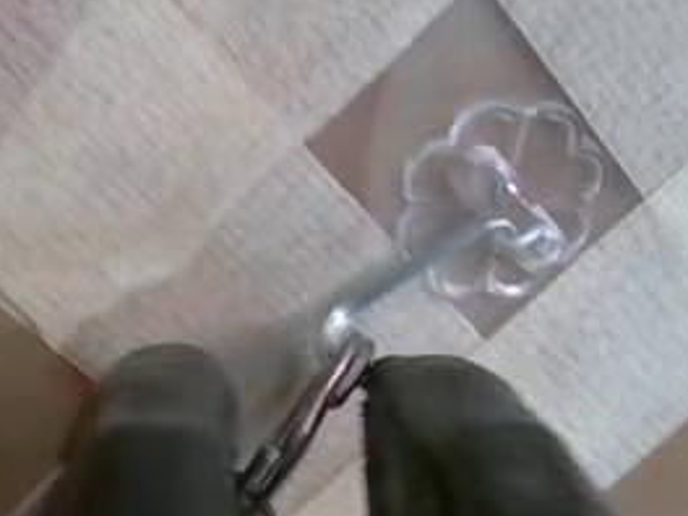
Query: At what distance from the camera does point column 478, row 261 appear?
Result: 120 mm.
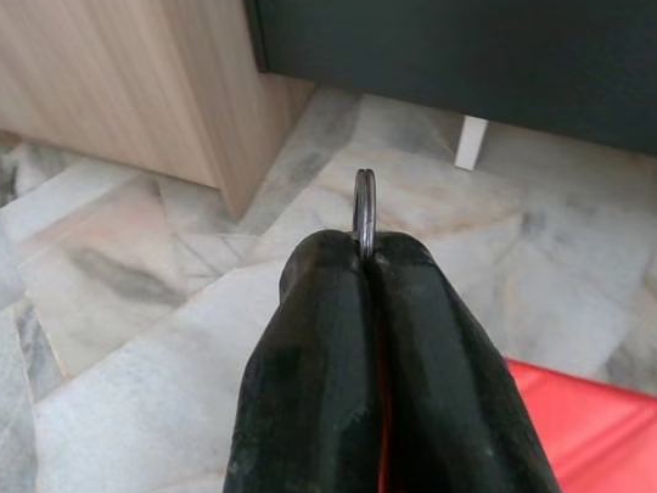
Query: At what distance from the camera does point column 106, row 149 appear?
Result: 877 mm.
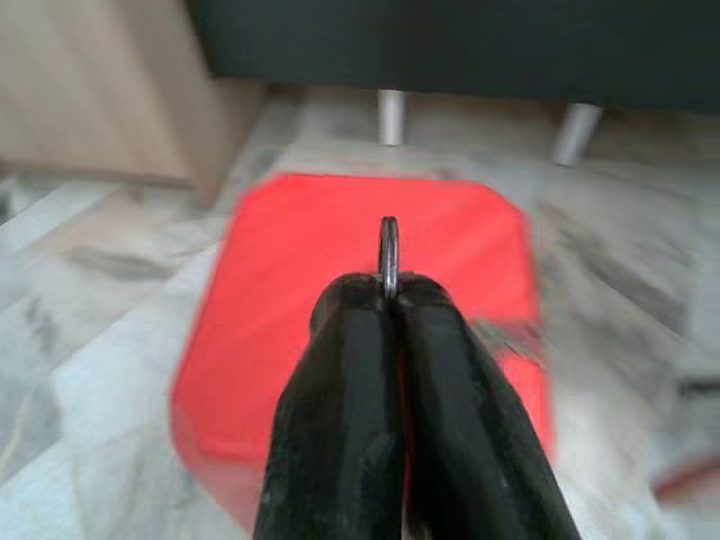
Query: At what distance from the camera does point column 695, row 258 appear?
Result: 872 mm.
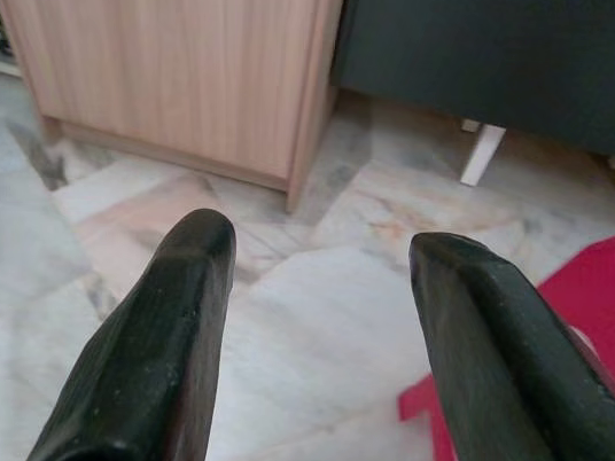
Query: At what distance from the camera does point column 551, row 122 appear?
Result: 877 mm.
